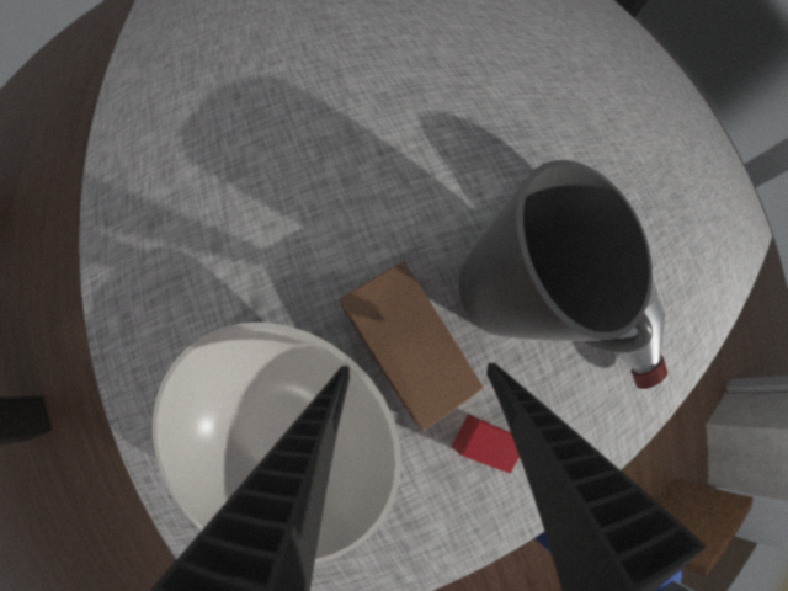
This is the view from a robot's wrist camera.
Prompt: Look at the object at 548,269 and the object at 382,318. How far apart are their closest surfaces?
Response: Around 2.2 cm.

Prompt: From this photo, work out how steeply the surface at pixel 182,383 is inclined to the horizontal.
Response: Around 70°.

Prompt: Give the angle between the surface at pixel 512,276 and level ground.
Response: Around 87°.

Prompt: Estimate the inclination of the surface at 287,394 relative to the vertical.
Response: Around 85°.

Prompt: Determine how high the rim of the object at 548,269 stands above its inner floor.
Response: Around 9.3 cm.

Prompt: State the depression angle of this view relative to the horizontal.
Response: Around 77°.

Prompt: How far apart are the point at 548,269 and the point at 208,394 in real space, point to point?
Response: Around 23.3 cm.

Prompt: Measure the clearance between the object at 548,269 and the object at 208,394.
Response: Around 6.9 cm.

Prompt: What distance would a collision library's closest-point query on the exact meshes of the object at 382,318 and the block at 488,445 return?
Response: Around 1.7 cm.

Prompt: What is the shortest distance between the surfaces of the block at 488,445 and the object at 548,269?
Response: Around 5.2 cm.

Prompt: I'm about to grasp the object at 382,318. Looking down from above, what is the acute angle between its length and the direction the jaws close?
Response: Around 58°.

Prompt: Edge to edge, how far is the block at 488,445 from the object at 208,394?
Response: Around 4.5 cm.

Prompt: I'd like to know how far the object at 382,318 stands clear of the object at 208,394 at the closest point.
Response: Around 1.3 cm.

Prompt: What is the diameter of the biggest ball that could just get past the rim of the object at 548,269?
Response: Around 7.7 cm.

